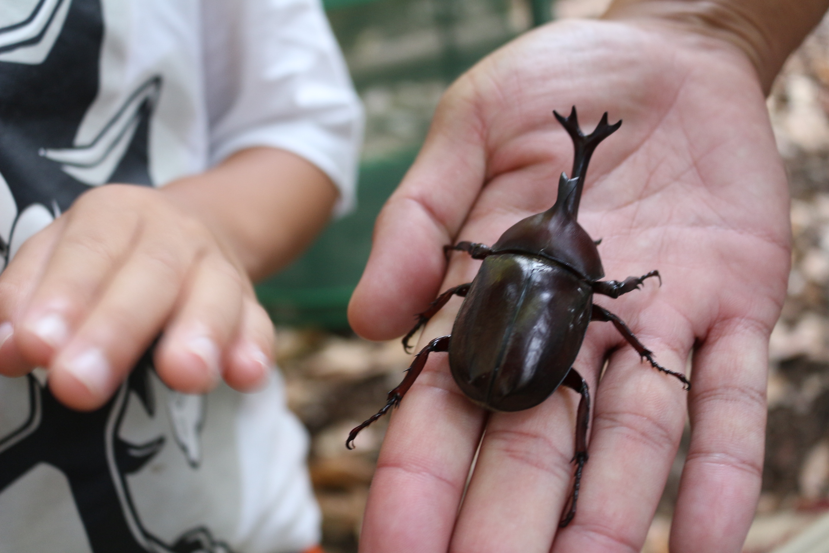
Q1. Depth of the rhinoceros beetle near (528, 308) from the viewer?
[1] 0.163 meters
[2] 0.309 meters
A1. 1

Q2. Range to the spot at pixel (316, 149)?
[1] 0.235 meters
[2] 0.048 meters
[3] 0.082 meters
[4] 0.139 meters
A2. 1

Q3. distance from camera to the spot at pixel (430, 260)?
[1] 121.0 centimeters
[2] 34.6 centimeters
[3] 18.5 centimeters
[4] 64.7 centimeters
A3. 3

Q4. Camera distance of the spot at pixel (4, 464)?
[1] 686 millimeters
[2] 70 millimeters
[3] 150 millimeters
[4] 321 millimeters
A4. 3

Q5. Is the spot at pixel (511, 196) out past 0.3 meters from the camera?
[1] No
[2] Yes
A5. 1

